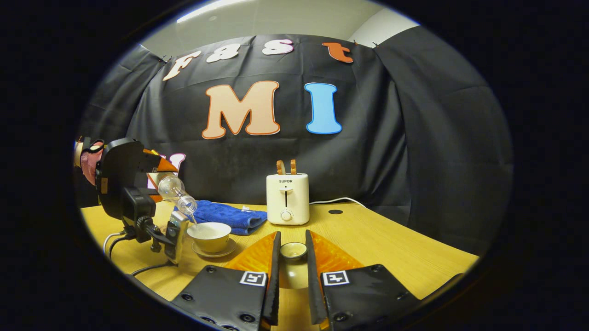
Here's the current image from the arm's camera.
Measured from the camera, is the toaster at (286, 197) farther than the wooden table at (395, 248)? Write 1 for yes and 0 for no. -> 1
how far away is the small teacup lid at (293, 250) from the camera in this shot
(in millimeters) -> That's 118 millimeters.
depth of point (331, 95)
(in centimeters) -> Somewhere near 66.2 centimeters.
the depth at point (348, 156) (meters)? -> The depth is 0.648 meters.
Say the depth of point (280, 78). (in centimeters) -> Roughly 65.6 centimeters.
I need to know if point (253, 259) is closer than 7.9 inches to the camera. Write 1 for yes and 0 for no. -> 1
